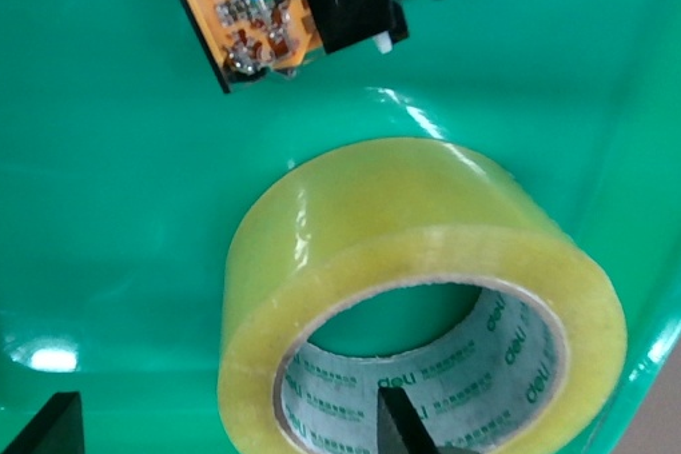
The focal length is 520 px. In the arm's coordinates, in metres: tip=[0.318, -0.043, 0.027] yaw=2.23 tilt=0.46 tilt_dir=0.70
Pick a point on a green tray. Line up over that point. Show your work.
Green tray: at (48, 179)
Going straight down, the gripper lands at: (232, 401)
Offset right in the picture ≈ -0.053 m
Offset up in the picture ≈ 0.065 m
Picture right, in the arm's axes = (cos(yaw), sin(yaw)) = (cos(2.23), sin(2.23)) = (-0.612, 0.790)
Picture up, in the arm's axes = (-sin(yaw), cos(yaw)) = (-0.790, -0.612)
Move = offset right × picture right + offset up × picture up = -0.053 × (-0.612, 0.790) + 0.065 × (-0.790, -0.612) = (-0.019, -0.082) m
Target = tip + move = (0.318, -0.043) + (-0.019, -0.082) = (0.299, -0.125) m
Distance to move = √((-0.019)² + (-0.082)²) = 0.084 m
Lined up to begin with (within 0.02 m)? 0.084 ≥ 0.02, so no
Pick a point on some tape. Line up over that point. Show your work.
Tape: at (381, 216)
Going straight down, the gripper lands at: (232, 401)
Offset right in the picture ≈ 0.040 m
Offset up in the picture ≈ 0.069 m
Picture right, in the arm's axes = (cos(yaw), sin(yaw)) = (cos(2.23), sin(2.23)) = (-0.612, 0.790)
Picture up, in the arm's axes = (-sin(yaw), cos(yaw)) = (-0.790, -0.612)
Move = offset right × picture right + offset up × picture up = 0.040 × (-0.612, 0.790) + 0.069 × (-0.790, -0.612) = (-0.079, -0.011) m
Target = tip + move = (0.318, -0.043) + (-0.079, -0.011) = (0.239, -0.054) m
Distance to move = √((-0.079)² + (-0.011)²) = 0.080 m
Lined up to begin with (within 0.02 m)? 0.080 ≥ 0.02, so no
